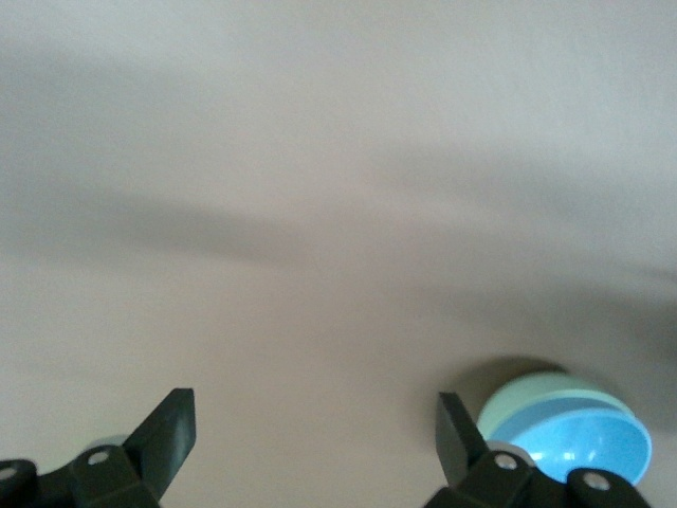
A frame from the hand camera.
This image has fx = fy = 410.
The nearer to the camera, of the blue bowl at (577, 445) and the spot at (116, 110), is the spot at (116, 110).
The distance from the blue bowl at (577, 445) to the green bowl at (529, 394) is 9.5 cm.
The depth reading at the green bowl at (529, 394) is 32.6 cm.
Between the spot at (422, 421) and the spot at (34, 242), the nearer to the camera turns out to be the spot at (34, 242).
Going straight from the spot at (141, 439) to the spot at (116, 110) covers 25.0 cm.
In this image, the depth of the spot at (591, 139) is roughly 29.4 cm.
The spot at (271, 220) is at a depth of 31.6 cm.
